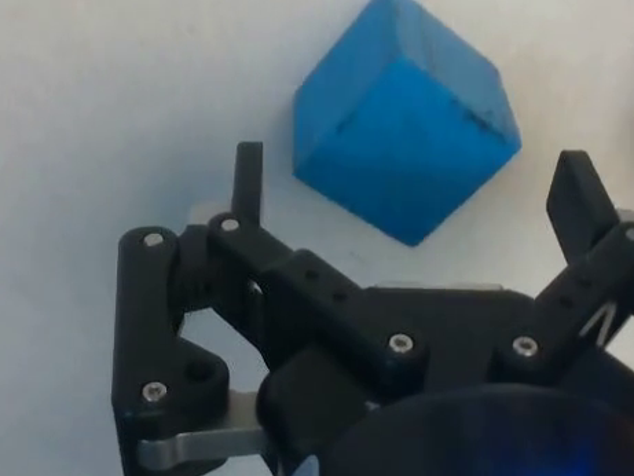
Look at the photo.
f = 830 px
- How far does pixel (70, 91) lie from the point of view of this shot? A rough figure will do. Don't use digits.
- two hundred ninety-three millimetres
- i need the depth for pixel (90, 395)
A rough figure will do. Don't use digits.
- three hundred ninety-one millimetres
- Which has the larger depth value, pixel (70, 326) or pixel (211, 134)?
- pixel (70, 326)
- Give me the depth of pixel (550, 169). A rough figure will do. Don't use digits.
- three hundred sixteen millimetres
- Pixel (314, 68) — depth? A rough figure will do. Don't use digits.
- two hundred eighty-nine millimetres
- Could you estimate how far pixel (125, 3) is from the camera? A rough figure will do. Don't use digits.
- two hundred seventy-four millimetres
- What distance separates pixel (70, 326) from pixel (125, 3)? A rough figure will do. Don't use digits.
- one hundred fifty-two millimetres
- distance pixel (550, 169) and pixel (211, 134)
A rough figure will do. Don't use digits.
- one hundred twenty-six millimetres
